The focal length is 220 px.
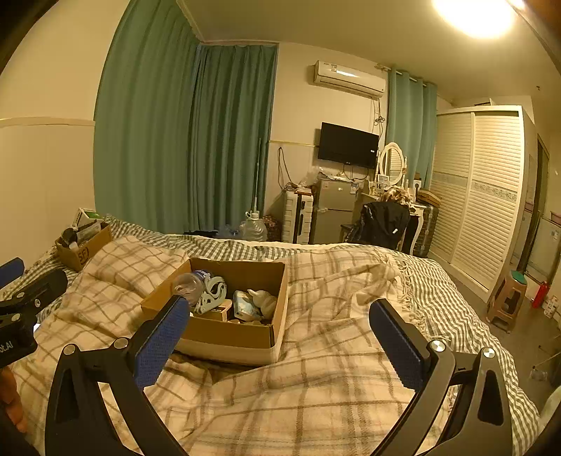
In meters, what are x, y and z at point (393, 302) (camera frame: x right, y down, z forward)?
(0.243, 0.143, 0.405)

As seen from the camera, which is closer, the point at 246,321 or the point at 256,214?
the point at 246,321

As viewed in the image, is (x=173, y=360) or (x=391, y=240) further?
(x=391, y=240)

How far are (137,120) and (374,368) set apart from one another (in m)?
1.700

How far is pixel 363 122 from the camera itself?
223.3 centimetres

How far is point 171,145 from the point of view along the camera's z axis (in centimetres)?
173.4

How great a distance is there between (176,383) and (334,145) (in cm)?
250.9

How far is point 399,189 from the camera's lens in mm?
1509

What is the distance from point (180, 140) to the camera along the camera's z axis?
1940mm

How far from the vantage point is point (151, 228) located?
1.570 m

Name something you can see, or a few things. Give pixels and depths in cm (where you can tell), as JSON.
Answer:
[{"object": "stool", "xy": [510, 298]}, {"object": "plaid blanket", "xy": [316, 379], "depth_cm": 21.5}, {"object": "pale plush toy", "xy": [263, 298], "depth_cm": 41.3}]

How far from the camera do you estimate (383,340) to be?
87mm

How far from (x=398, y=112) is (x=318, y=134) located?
3.889ft

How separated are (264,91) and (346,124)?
1047 mm

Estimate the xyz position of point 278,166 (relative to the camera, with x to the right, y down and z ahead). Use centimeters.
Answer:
(-1.7, -79.1, 239.0)

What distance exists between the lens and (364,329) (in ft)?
1.002

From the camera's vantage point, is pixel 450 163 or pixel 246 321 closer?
pixel 246 321

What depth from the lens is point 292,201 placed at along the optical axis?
209.0cm
